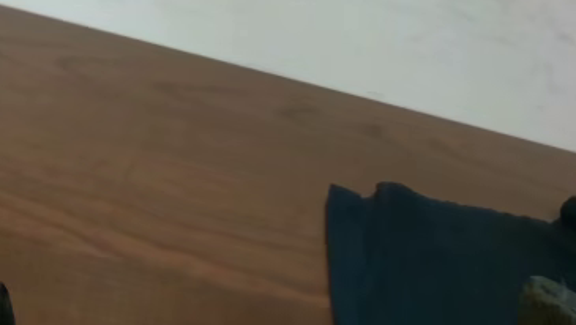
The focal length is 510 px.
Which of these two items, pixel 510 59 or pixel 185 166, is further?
pixel 510 59

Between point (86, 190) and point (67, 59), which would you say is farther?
point (67, 59)

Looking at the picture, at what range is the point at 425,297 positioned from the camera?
0.36 m

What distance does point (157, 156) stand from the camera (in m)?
0.42

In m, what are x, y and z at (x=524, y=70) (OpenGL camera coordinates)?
(0.271, 0.107, -0.595)

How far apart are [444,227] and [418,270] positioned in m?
0.07

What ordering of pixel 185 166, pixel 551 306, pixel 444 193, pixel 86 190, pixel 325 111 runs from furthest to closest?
pixel 325 111, pixel 444 193, pixel 185 166, pixel 86 190, pixel 551 306

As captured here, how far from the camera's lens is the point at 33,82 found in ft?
1.53

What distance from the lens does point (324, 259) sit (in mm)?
369

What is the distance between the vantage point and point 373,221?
1.374 ft

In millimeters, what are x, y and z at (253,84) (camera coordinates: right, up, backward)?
(-40, 89, -579)

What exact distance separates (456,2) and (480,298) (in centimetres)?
33.3

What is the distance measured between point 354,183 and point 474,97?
0.802 feet

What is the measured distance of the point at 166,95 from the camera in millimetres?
508

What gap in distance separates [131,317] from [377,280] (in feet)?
0.55

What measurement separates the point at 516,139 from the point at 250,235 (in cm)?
40.9

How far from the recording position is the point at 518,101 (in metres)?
0.61

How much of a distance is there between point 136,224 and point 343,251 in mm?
149

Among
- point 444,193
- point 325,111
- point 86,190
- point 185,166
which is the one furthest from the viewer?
point 325,111

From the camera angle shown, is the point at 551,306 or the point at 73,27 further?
the point at 73,27

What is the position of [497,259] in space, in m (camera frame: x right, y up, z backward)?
(0.166, -0.076, -0.418)

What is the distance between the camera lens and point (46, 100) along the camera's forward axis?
0.45 metres

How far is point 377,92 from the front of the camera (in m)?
0.62
